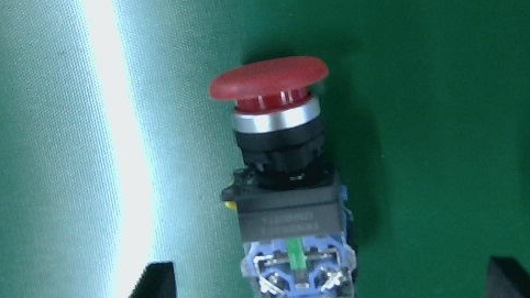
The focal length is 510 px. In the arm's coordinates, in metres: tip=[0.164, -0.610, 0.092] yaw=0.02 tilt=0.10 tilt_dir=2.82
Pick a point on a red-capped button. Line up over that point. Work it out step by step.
Red-capped button: pixel (283, 192)
Going straight down, the gripper lands at: (328, 259)
Error right in the picture ≈ -0.014 m
Error up in the picture ≈ 0.023 m
Picture right, in the arm's axes = (cos(yaw), sin(yaw)) = (cos(0.02), sin(0.02)) = (1.000, 0.020)
Picture up, in the arm's axes = (-sin(yaw), cos(yaw)) = (-0.020, 1.000)
Move = error right × picture right + error up × picture up = -0.014 × (1.000, 0.020) + 0.023 × (-0.020, 1.000) = (-0.014, 0.023) m
Goal = tip + move = (0.164, -0.610) + (-0.014, 0.023) = (0.150, -0.587) m
Length of the move = √((-0.014)² + 0.023²) = 0.027 m
Lined up before the move (within 0.02 m)? 0.027 ≥ 0.02, so no
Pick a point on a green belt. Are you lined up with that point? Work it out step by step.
Green belt: pixel (486, 42)
Going straight down, the gripper lands at: (328, 259)
Error right in the picture ≈ 0.057 m
Error up in the picture ≈ 0.071 m
Picture right, in the arm's axes = (cos(yaw), sin(yaw)) = (cos(0.02), sin(0.02)) = (1.000, 0.020)
Picture up, in the arm's axes = (-sin(yaw), cos(yaw)) = (-0.020, 1.000)
Move = error right × picture right + error up × picture up = 0.057 × (1.000, 0.020) + 0.071 × (-0.020, 1.000) = (0.056, 0.072) m
Goal = tip + move = (0.164, -0.610) + (0.056, 0.072) = (0.220, -0.538) m
Length of the move = √(0.056² + 0.072²) = 0.091 m
Lined up (within 0.02 m)? 0.091 ≥ 0.02, so no
